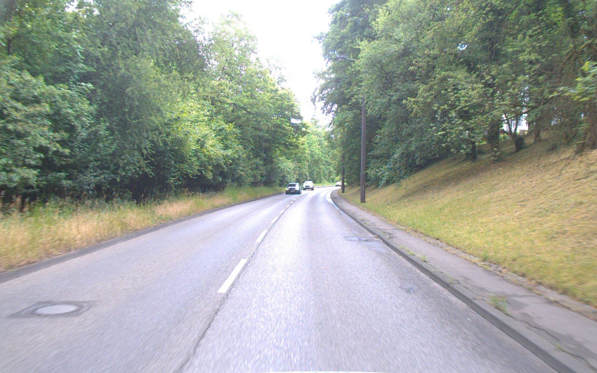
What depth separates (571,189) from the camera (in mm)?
12518

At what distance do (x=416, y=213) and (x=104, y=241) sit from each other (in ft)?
34.9

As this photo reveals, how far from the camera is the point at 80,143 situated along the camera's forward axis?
566 inches

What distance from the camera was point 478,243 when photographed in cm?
1060

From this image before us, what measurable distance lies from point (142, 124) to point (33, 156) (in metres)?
4.54

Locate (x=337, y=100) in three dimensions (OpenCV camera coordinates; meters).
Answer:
(3.78, -7.87, 48.87)

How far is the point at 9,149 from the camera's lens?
12306mm

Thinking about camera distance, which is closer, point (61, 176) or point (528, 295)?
point (528, 295)

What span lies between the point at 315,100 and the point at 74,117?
43623 mm

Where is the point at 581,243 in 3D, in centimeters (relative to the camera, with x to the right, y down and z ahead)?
(465, 90, 833)

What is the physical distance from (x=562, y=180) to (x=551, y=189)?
809 millimetres

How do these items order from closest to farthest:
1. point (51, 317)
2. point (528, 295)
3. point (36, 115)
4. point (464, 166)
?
point (51, 317) < point (528, 295) < point (36, 115) < point (464, 166)

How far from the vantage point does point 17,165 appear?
13022 mm

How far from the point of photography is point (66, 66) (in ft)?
48.8

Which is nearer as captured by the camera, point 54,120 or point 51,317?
point 51,317

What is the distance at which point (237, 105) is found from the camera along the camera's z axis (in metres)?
45.5

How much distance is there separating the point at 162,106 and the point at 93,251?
6.45 m

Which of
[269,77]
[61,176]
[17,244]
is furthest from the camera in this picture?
[269,77]

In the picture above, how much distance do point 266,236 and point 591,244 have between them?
8434 millimetres

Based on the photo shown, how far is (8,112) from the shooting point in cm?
1143

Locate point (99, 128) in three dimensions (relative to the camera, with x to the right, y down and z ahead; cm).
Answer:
(-572, -160, 1475)

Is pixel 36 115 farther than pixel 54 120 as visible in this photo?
No

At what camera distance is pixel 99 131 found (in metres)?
14.7
